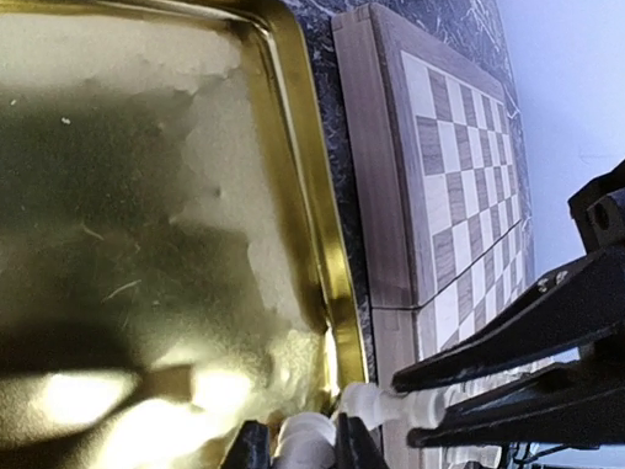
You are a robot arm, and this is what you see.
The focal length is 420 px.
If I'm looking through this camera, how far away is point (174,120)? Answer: approximately 0.114 m
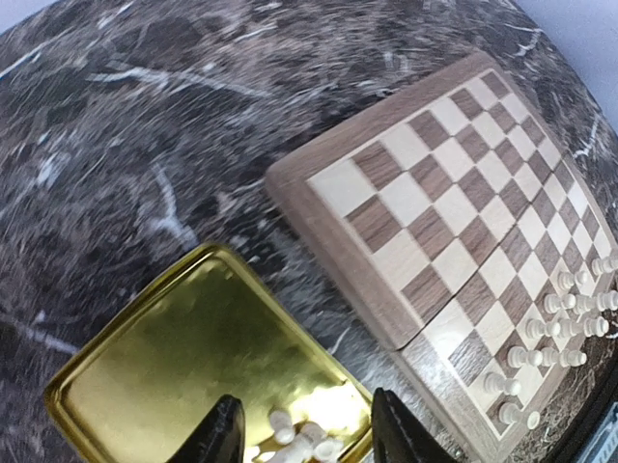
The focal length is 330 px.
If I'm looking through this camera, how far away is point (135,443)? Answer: approximately 0.170 m
